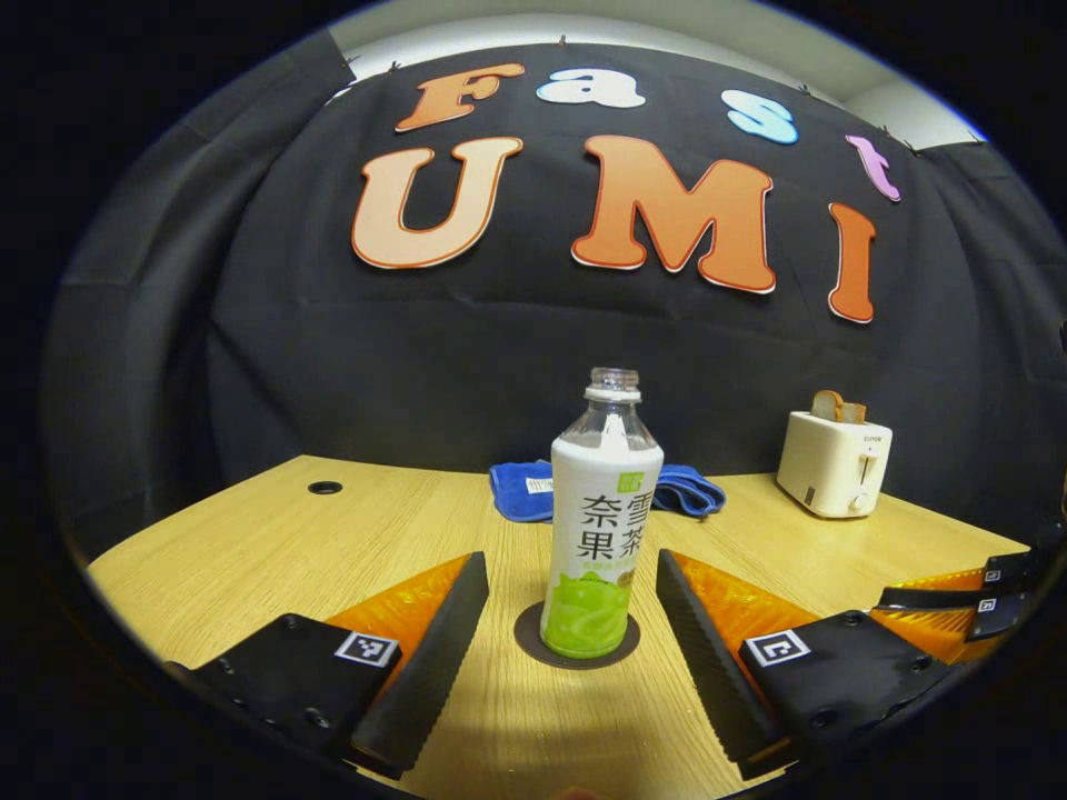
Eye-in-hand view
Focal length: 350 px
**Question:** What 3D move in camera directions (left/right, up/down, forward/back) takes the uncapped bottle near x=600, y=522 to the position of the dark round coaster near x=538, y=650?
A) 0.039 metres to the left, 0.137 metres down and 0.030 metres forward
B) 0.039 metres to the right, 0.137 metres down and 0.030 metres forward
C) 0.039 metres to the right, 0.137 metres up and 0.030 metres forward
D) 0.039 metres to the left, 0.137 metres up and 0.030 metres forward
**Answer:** A) 0.039 metres to the left, 0.137 metres down and 0.030 metres forward

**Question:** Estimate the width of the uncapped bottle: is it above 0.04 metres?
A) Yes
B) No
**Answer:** A) Yes

